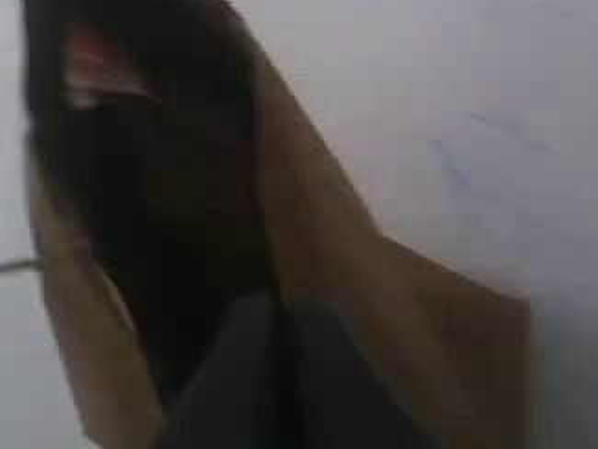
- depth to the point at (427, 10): 24.4 in
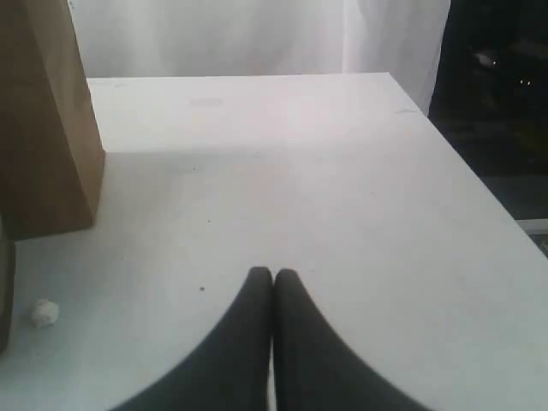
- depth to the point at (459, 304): 12.8 in
